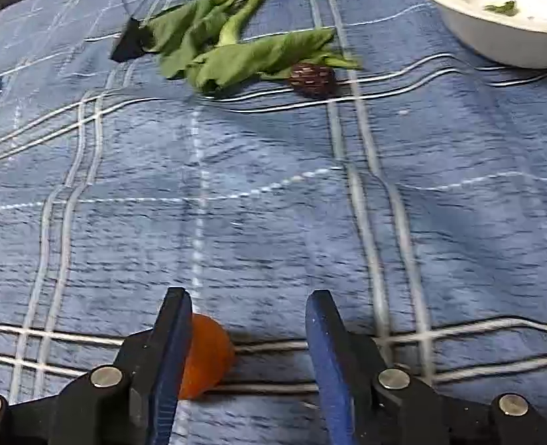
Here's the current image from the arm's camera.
larger camera distance the point at column 46, row 64 or the point at column 136, row 76: The point at column 46, row 64.
larger camera distance the point at column 59, row 333 or the point at column 463, row 343: The point at column 59, row 333.
larger camera distance the point at column 51, row 254 or the point at column 10, row 18: The point at column 10, row 18.
the point at column 323, row 115 z distance from camera: 20.5cm.
